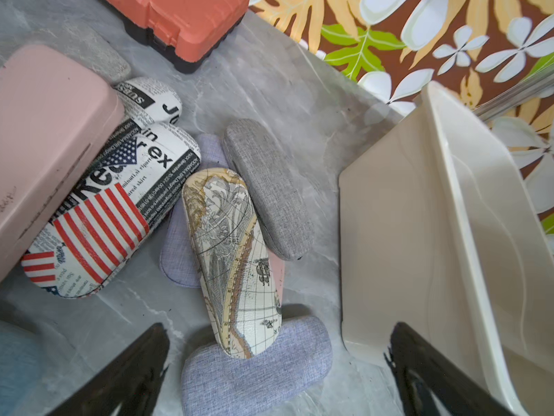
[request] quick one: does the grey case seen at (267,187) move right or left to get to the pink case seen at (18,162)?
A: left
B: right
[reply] A
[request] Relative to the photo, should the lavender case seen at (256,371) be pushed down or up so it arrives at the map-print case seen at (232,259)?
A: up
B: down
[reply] A
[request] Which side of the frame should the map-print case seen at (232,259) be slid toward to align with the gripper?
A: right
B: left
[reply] A
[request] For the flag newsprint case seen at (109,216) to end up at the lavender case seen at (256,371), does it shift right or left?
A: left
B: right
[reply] B
